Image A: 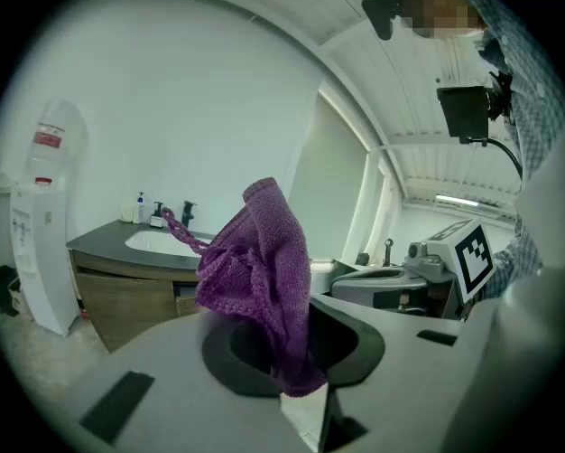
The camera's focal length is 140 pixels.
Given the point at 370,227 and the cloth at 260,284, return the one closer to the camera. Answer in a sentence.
That would be the cloth at 260,284.
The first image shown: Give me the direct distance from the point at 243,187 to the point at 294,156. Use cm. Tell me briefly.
54.2 cm
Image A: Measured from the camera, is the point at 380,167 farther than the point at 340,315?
Yes.
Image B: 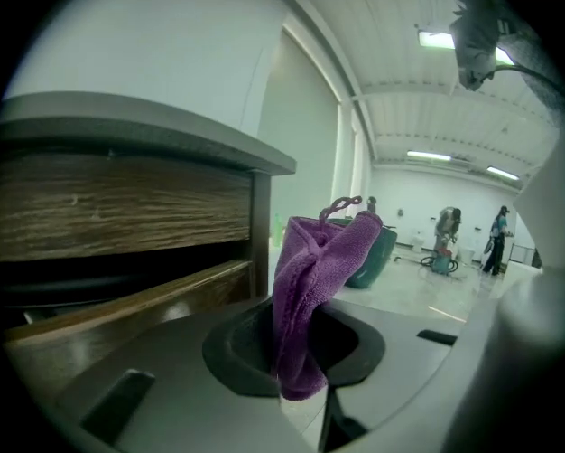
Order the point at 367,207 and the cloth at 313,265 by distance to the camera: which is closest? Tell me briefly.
The cloth at 313,265, by the look of it.
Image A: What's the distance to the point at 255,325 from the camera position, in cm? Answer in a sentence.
The depth is 6.4 cm.
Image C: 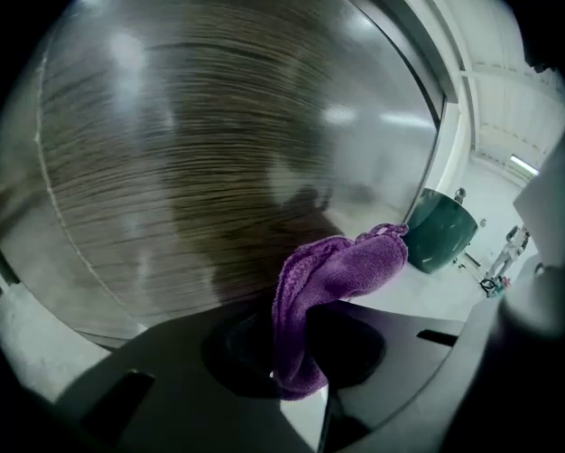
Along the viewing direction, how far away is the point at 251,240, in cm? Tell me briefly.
8.1 cm or so.
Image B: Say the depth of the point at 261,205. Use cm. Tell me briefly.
Estimated at 11.7 cm.
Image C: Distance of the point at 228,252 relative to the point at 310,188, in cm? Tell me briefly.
Best guess: 6.3 cm.
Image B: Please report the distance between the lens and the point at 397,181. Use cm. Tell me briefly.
339.3 cm, roughly.
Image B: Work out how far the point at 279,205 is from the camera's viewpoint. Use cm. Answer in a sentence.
That's 103.8 cm.
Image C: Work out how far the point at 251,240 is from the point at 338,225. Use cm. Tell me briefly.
About 7.7 cm apart.
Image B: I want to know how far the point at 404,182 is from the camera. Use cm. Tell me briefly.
328.6 cm.
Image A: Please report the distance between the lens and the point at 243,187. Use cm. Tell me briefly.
Maybe 93.8 cm.
